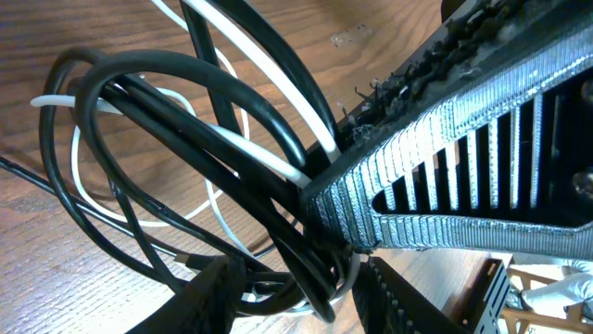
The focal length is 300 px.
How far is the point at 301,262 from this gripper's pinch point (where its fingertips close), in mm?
15

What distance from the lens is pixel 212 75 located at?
0.220 feet

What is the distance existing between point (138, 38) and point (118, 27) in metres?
0.014

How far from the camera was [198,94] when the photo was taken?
24.0 centimetres

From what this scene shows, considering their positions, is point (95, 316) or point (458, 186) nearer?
point (458, 186)

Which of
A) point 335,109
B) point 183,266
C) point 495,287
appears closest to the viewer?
point 183,266

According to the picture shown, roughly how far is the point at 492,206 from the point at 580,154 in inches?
0.77

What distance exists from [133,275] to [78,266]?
0.032 metres

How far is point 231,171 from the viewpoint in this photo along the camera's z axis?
78mm

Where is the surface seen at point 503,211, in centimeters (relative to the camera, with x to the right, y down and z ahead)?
(4.7, 1.0, 6.8)

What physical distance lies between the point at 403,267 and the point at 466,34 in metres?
0.362

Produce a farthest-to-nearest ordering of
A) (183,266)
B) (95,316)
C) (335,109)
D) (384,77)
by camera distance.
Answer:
(384,77), (335,109), (183,266), (95,316)

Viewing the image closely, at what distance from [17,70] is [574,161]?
0.255 metres

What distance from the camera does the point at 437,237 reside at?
0.069 m

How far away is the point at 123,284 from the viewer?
0.196m

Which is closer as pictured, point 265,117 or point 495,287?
point 265,117

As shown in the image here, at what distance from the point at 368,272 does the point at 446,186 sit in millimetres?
37

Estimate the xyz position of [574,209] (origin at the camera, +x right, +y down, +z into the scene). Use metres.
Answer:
(0.061, 0.009, 0.066)

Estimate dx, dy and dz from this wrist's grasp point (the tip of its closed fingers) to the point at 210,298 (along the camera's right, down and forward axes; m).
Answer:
(-0.021, -0.001, -0.021)

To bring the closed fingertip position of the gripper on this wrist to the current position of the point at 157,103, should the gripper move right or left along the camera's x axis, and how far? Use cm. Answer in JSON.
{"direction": "left", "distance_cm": 3.2}

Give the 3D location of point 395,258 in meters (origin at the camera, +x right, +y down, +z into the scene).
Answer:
(0.119, 0.112, 0.371)

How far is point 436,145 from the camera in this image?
0.060 meters

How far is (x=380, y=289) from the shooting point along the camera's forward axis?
77mm

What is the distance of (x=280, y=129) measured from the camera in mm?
71

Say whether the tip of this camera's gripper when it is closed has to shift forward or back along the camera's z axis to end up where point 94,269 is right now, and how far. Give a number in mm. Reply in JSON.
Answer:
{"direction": "forward", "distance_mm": 92}

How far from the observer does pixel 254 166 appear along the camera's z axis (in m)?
0.075

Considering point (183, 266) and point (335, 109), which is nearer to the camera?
point (183, 266)
